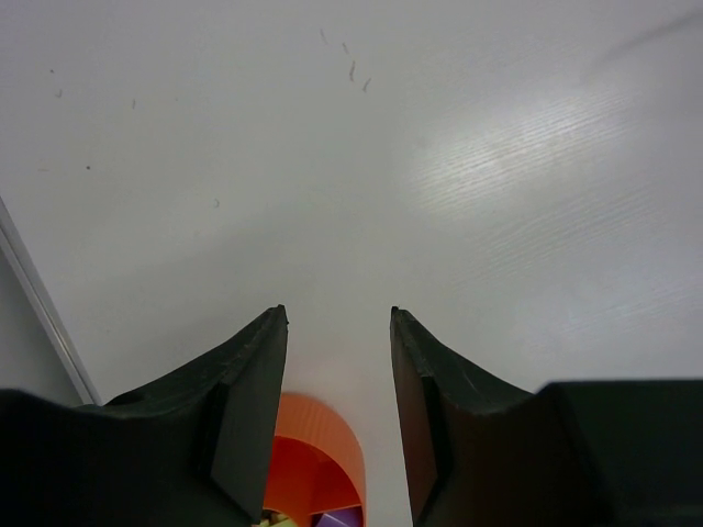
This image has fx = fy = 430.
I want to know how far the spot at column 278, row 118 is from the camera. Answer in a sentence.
I'd say 38.5 centimeters.
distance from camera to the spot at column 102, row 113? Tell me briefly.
Roughly 38.8 centimeters from the viewpoint.
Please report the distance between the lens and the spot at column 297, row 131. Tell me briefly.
38.6 centimeters from the camera.
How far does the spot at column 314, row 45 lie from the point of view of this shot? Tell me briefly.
About 37.6 centimeters from the camera.
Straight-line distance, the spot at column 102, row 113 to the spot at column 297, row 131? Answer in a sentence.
I get 17.9 centimeters.
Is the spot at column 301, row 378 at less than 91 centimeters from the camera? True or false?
true
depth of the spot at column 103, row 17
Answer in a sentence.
It's about 37.7 centimeters away.
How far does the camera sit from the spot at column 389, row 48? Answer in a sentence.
The depth is 37.4 centimeters.
